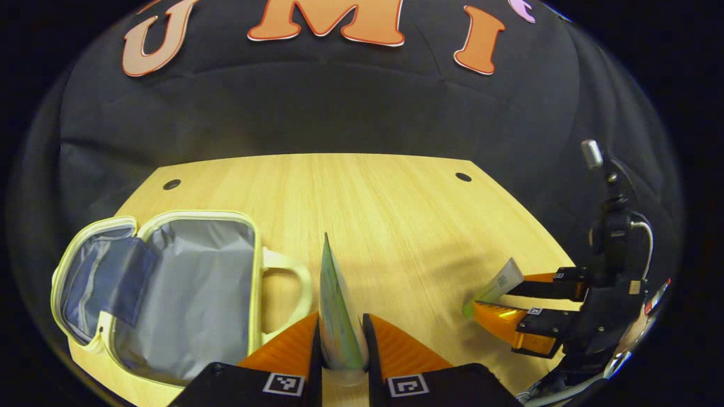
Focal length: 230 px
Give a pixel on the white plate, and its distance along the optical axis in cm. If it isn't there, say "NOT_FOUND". NOT_FOUND
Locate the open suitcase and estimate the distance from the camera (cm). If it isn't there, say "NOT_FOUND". x=178, y=294, 22.5 cm
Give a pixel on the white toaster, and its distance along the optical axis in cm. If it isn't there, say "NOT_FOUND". NOT_FOUND
